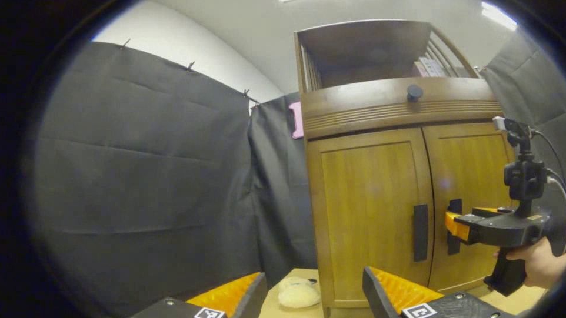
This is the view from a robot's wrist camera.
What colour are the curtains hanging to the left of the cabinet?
Dark grey or black
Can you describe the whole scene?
A tall wooden cabinet with two closed doors and an open upper shelf stands in front of dark hanging curtains. At the right, a hand holds a black gripper device with orange parts near one of the doors. Another gripper's orange and black jaws show along the bottom edge.
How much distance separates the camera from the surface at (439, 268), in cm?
22.4
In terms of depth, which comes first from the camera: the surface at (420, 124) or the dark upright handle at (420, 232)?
dark upright handle at (420, 232)
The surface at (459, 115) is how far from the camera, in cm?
25.7
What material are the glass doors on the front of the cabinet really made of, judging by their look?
Wood
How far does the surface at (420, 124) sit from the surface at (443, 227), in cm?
24.4
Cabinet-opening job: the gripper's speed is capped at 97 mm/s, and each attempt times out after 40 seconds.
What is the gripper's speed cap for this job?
97 mm/s
